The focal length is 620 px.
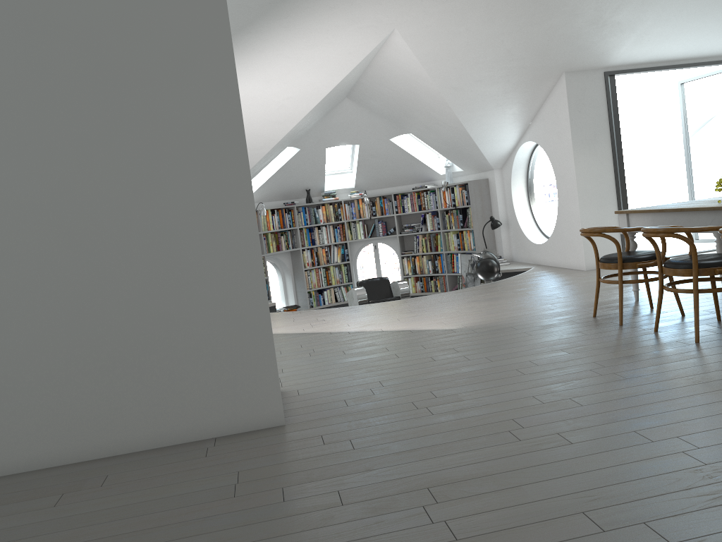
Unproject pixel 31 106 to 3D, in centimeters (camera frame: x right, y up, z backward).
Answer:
(-161, 71, -305)

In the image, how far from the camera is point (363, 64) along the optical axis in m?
7.18

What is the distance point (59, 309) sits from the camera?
311 centimetres

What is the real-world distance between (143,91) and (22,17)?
652mm

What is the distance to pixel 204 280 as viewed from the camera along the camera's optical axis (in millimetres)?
3226

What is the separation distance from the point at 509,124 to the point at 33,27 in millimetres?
6678

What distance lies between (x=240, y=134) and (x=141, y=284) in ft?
3.01

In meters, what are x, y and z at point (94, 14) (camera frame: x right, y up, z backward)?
(-1.32, 1.17, -3.09)

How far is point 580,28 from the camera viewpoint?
6879 millimetres

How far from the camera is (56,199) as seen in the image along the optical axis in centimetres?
309

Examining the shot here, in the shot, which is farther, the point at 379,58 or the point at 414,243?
the point at 414,243

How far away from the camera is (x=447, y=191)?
1079 cm

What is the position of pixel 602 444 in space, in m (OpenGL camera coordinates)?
(0.99, -0.79, -2.56)

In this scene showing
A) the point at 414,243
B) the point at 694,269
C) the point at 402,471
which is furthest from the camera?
the point at 414,243

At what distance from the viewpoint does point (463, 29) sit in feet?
21.4

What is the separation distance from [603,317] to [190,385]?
3286 millimetres

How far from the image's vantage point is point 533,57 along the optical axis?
722 cm

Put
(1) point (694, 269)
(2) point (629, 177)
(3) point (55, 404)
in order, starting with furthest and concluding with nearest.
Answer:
(2) point (629, 177)
(1) point (694, 269)
(3) point (55, 404)

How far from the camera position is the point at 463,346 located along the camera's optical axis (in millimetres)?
4595

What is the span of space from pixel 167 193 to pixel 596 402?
2374 millimetres

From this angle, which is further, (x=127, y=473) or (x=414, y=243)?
(x=414, y=243)

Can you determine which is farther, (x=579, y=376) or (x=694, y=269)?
(x=694, y=269)

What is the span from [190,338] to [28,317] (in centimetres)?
78
